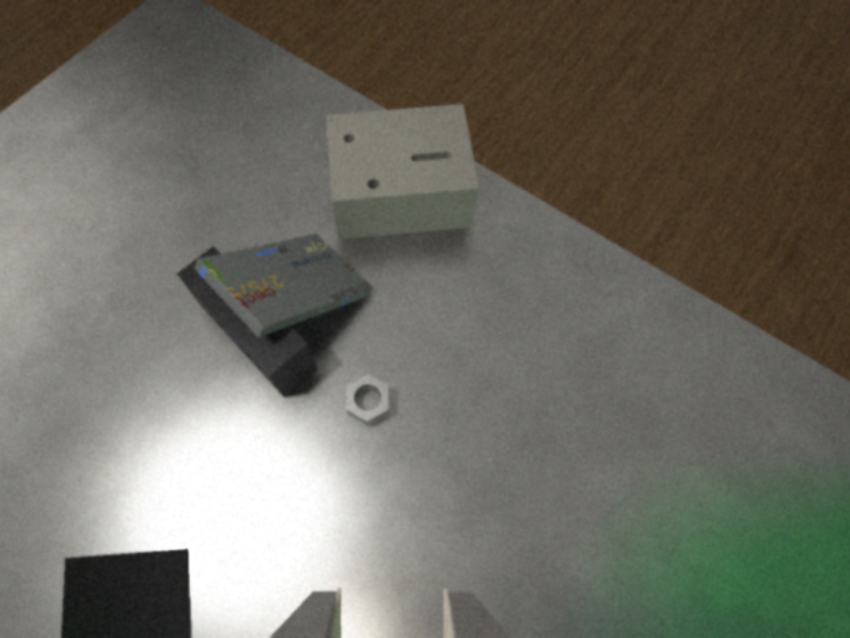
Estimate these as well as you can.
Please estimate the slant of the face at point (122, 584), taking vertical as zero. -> approximately 30°
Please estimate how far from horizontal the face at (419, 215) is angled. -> approximately 90°
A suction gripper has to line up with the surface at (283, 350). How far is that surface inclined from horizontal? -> approximately 0°
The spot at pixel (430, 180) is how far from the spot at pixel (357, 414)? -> approximately 8 in
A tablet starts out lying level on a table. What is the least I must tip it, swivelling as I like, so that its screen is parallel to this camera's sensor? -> approximately 23°
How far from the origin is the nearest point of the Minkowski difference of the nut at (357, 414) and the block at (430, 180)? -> approximately 5 in
